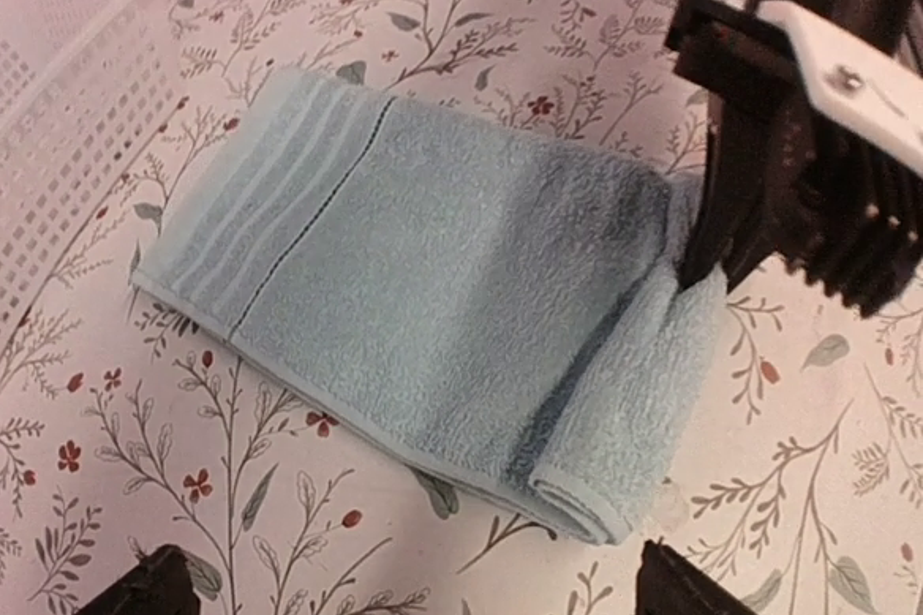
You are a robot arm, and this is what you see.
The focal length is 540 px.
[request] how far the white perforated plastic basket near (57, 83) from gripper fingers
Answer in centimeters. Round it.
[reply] 26 centimeters
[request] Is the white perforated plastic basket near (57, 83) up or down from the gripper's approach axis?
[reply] up
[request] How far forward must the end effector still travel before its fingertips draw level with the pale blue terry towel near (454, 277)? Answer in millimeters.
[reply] 140 millimeters
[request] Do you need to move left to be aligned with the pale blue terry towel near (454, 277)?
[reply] nope
